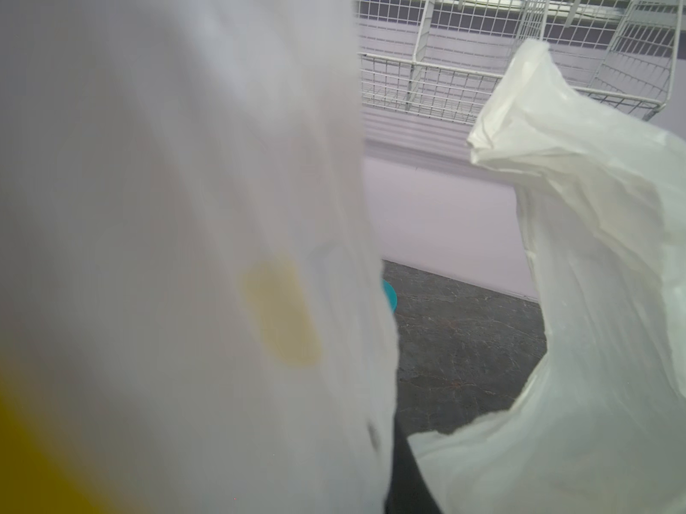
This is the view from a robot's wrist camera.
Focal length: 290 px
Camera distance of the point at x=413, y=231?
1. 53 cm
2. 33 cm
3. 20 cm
1

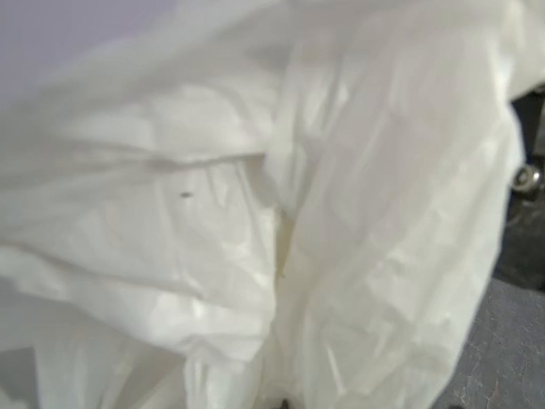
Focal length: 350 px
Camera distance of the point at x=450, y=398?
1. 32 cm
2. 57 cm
1

